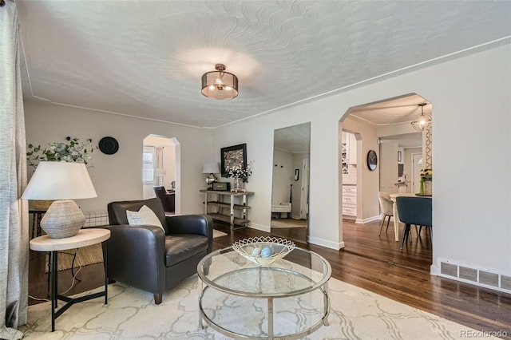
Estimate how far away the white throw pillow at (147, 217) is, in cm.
242.6
